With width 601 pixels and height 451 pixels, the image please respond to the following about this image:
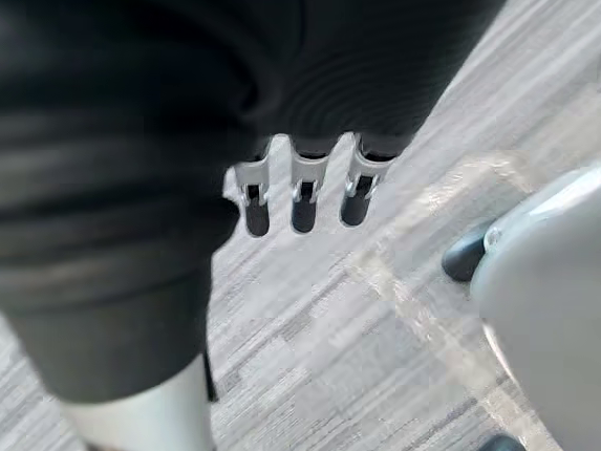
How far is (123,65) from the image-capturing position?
0.038m

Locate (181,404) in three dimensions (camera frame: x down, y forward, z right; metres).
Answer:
(0.040, 0.066, -0.026)

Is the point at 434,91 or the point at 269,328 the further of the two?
the point at 269,328

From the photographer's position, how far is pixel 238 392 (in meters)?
0.584

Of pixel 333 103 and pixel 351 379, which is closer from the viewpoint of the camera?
pixel 333 103

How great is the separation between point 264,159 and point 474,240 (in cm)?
48.5

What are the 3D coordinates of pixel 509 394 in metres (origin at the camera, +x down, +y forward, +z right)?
(0.259, 0.480, 0.318)

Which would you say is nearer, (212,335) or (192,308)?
(192,308)

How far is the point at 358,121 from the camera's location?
0.071 meters

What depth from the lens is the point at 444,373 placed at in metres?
0.504

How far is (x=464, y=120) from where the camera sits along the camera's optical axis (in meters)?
0.561

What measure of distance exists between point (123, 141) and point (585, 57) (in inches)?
29.02

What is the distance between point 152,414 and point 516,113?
2.146 feet

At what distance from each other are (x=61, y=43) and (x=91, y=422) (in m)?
0.065

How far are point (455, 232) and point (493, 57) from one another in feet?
1.004

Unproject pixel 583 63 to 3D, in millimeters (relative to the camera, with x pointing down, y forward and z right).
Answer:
(-260, 536, 454)

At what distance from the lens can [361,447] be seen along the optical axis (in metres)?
0.515

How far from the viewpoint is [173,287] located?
0.058 meters

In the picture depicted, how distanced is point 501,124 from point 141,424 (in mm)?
640

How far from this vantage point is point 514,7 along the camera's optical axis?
1.881 feet

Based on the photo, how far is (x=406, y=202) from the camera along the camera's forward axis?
0.558 meters
